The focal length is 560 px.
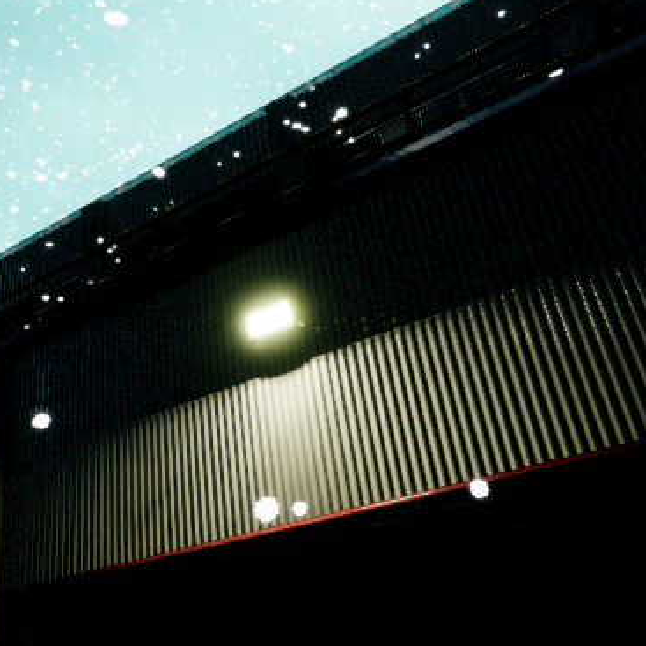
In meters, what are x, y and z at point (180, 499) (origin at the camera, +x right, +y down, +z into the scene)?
(-1.18, 1.47, 4.90)

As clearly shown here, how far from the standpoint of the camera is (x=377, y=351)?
4275 mm

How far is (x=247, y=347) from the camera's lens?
195 inches

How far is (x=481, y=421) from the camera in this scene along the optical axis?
3732 millimetres

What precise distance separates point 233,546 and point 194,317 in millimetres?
2038

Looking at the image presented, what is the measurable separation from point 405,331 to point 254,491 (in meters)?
1.74

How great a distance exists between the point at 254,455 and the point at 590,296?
111 inches

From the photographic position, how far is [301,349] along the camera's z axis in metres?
4.64

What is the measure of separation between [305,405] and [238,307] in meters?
1.18

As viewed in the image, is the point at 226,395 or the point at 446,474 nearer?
the point at 446,474

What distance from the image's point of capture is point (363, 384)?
427cm

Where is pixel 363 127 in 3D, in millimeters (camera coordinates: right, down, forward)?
(1137, -5378, 15266)

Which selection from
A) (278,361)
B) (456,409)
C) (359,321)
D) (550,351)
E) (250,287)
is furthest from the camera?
(250,287)

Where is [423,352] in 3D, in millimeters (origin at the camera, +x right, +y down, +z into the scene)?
(740, 217, 4075)

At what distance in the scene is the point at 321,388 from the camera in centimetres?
445

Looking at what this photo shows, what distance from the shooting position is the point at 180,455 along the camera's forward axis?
5026 millimetres

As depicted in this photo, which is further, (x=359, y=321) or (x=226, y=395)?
(x=226, y=395)

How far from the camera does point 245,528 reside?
14.7ft

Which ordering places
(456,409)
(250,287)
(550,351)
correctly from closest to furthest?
(550,351)
(456,409)
(250,287)

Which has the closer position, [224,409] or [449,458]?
[449,458]

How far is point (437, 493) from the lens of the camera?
377 cm

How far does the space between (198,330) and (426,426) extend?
2413mm

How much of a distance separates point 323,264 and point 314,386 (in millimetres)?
1024
